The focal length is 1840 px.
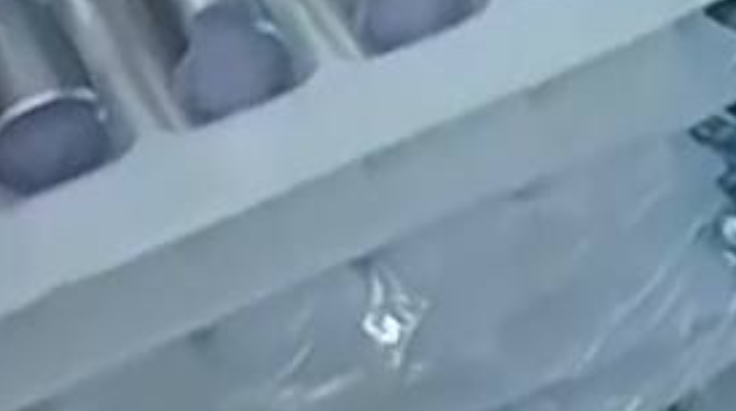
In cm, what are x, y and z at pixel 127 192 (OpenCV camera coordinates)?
(-5.1, -0.3, 40.1)

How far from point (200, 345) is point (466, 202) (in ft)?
0.224

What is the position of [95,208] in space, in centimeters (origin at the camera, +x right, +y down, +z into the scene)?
(-5.8, 0.0, 40.1)

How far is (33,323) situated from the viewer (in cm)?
39.6

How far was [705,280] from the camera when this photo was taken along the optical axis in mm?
459

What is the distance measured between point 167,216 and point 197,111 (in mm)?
29

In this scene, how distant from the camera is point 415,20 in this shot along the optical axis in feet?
1.400

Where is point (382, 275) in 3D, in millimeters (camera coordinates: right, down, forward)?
(3, 16, 426)

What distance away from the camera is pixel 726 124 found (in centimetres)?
44.3

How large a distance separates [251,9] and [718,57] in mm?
111

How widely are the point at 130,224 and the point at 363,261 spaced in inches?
2.20

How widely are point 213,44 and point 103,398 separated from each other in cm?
8.2

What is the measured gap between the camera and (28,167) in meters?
0.420

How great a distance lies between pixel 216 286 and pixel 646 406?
0.125 metres

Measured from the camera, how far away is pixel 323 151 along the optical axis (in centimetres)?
40.0

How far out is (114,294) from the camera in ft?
1.305

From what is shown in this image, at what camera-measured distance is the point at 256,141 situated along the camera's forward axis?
0.398 meters

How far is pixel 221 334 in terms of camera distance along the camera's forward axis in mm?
419
